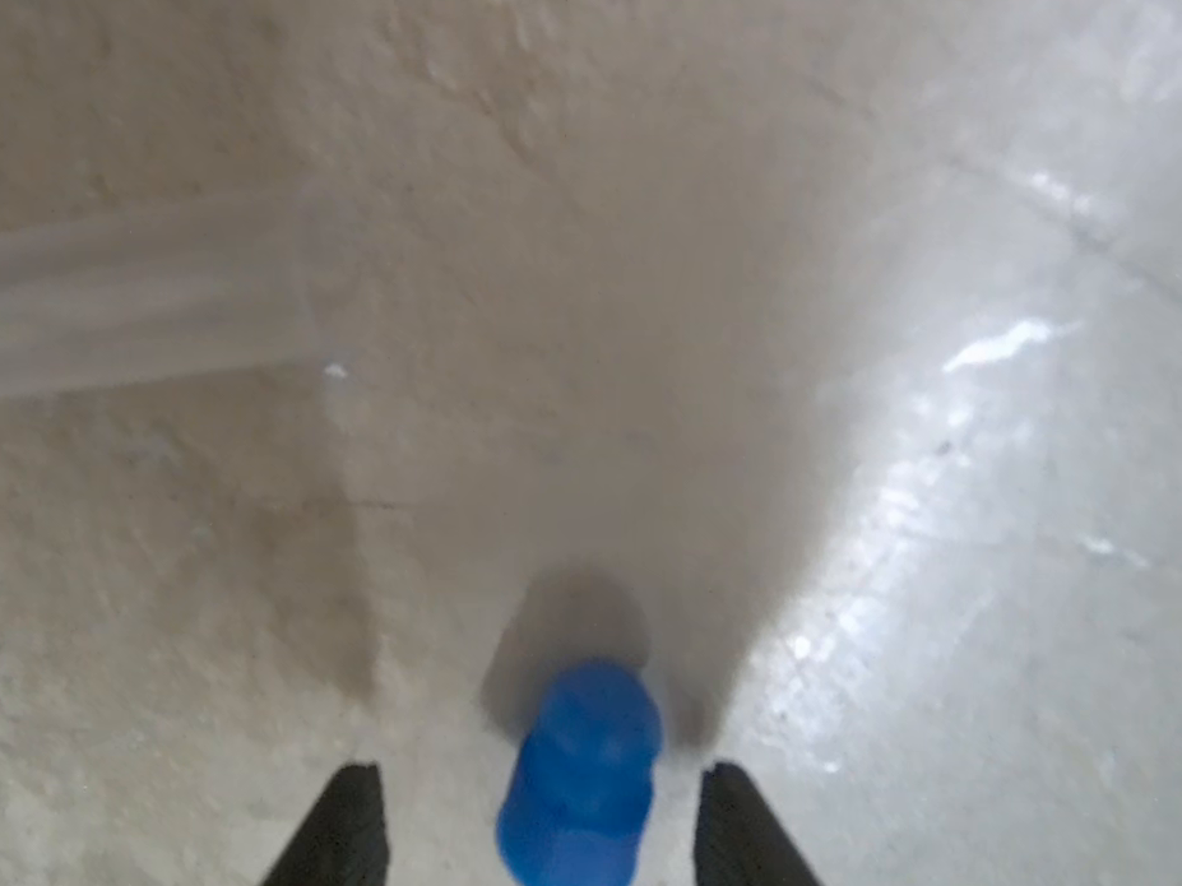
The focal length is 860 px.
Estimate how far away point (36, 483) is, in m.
0.100
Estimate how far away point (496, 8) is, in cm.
7.3
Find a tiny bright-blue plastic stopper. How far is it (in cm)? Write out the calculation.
Location: (580, 788)
Opposite edges: (515, 766), (654, 800)
Size in the image = sqrt((654 - 515)**2 + (800 - 766)**2) = 143 px
Actual size ~ 1.5 cm
Distance from the camera = focal length * actual size / size in the image = 860 * 1.5 / 143 = 9.0 cm
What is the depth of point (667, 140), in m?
0.076
